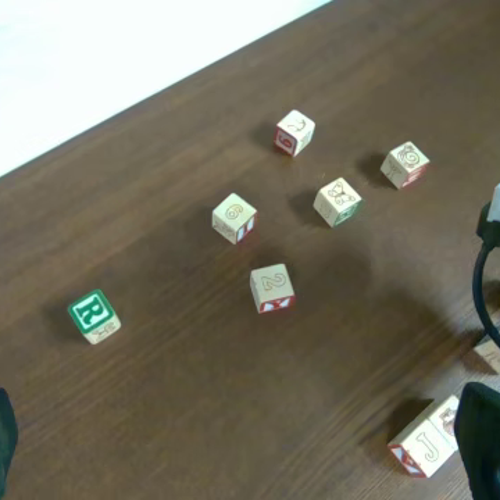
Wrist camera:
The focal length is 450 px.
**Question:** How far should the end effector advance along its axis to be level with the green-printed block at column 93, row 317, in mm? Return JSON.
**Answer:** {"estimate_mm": 237}

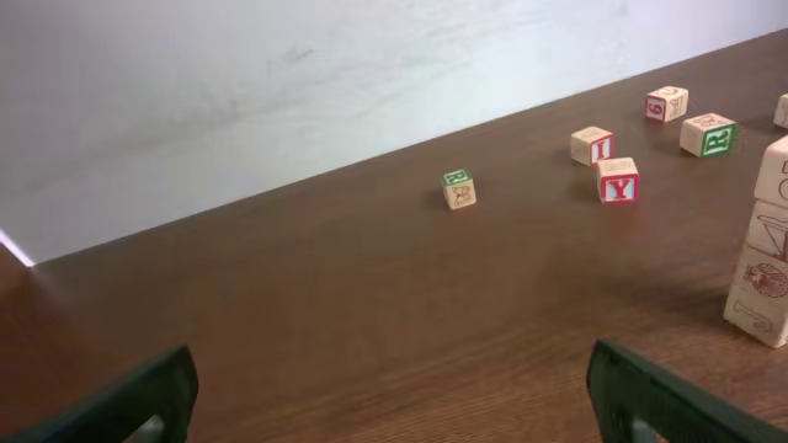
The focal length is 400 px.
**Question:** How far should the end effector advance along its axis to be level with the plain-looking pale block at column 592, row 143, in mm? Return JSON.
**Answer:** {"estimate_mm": 343}

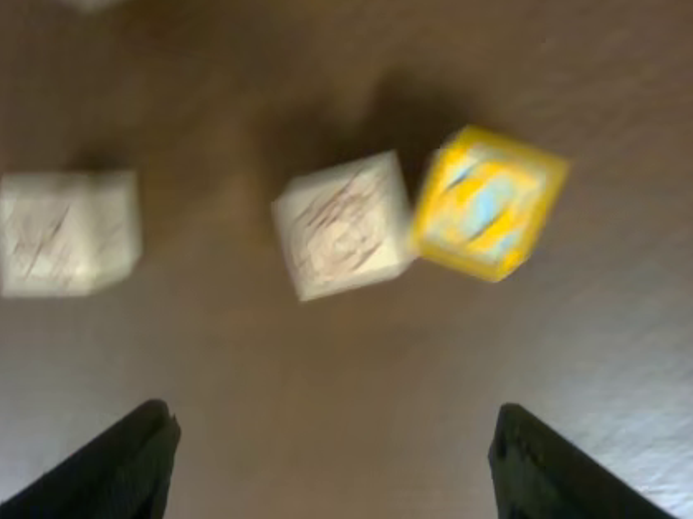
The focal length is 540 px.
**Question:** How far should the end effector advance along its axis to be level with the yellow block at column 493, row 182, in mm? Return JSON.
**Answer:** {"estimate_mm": 65}

